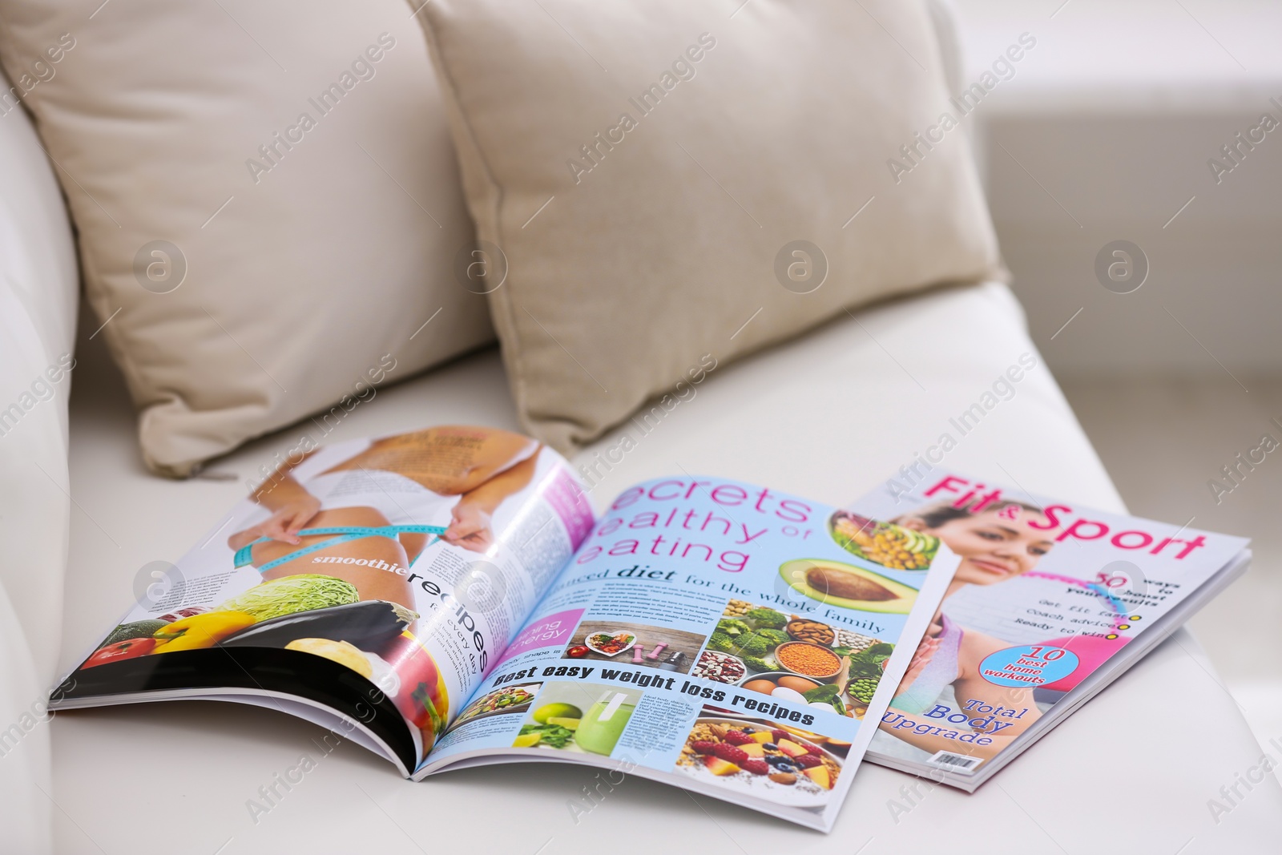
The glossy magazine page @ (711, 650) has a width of 17.1 cm.
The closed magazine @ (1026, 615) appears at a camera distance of 74.8 cm.
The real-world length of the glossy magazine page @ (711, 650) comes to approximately 28.0 cm.
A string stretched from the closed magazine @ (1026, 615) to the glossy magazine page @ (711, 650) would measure 17.2 cm.
